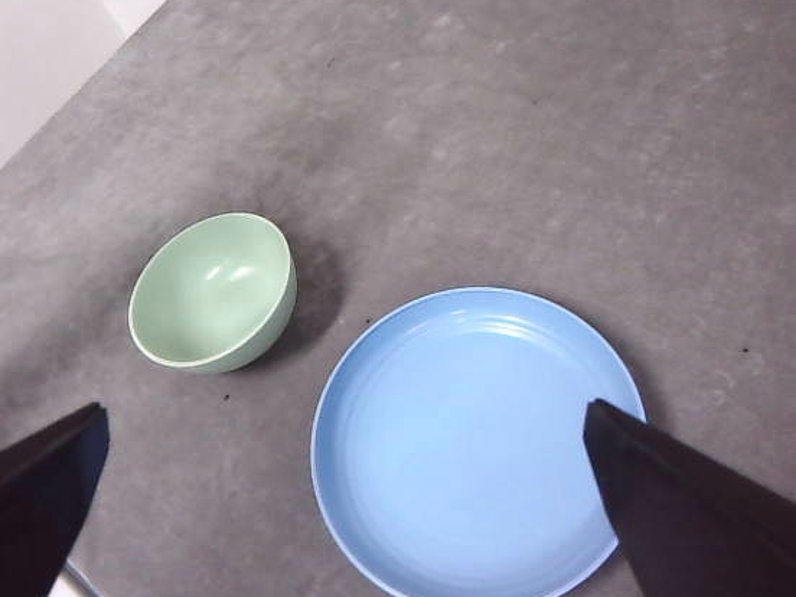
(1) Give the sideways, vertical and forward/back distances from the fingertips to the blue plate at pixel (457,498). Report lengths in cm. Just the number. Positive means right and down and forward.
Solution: [6.6, 19.8, 20.8]
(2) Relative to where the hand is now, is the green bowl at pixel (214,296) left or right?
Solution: left
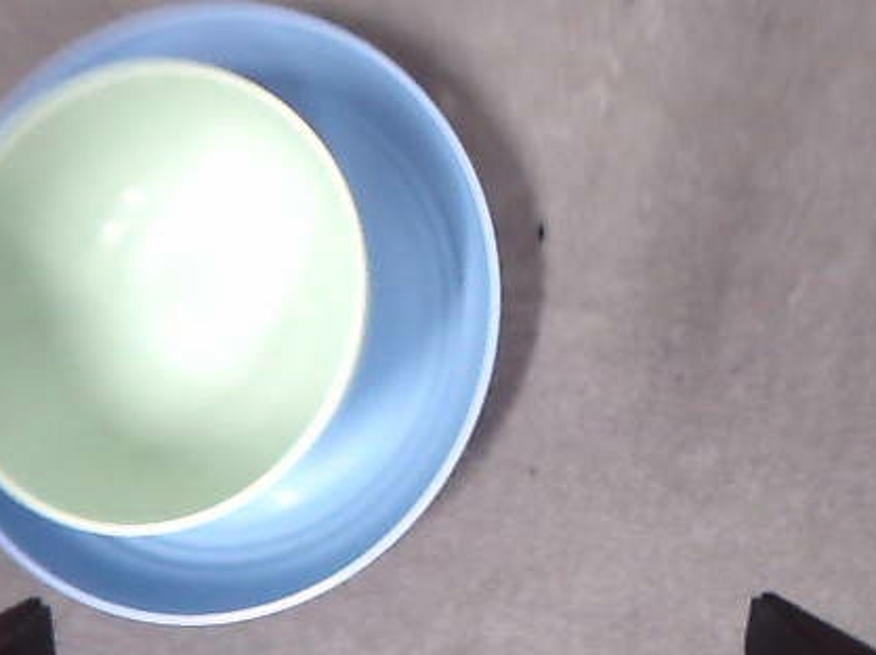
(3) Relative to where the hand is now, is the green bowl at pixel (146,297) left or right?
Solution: left
